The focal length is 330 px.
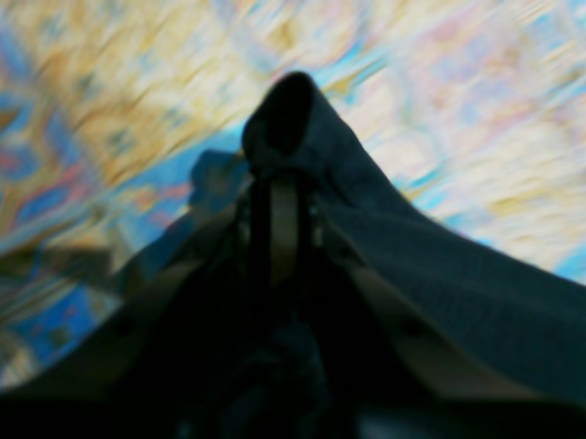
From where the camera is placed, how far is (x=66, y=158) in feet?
0.454

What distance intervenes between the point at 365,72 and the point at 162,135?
0.387 feet

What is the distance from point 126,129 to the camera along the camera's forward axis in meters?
0.147

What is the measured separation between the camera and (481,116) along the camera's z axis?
0.713 feet

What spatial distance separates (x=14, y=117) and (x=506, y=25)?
0.295 metres

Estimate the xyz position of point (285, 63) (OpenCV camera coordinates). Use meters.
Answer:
(-0.004, -0.083, 0.176)

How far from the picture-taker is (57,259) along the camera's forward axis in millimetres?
134

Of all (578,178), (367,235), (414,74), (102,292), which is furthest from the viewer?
(578,178)

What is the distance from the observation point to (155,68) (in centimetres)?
15.4

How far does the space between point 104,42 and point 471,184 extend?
213 mm

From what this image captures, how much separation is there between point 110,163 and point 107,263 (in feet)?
0.146

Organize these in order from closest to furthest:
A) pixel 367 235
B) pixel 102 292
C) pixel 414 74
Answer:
pixel 102 292, pixel 367 235, pixel 414 74

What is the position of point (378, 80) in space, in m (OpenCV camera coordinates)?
(0.049, -0.080, 0.194)

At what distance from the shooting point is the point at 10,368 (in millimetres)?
126

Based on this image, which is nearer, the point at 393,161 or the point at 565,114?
the point at 393,161

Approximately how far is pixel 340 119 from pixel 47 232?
0.493ft

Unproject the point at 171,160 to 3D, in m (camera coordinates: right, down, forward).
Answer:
(-0.057, -0.028, 0.153)

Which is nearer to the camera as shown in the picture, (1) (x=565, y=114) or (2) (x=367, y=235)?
(2) (x=367, y=235)

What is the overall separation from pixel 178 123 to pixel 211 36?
0.159ft

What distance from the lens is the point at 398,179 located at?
0.190m

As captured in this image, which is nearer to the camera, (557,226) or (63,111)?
(63,111)

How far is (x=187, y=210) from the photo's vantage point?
0.502ft

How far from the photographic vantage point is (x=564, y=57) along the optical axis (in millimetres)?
250
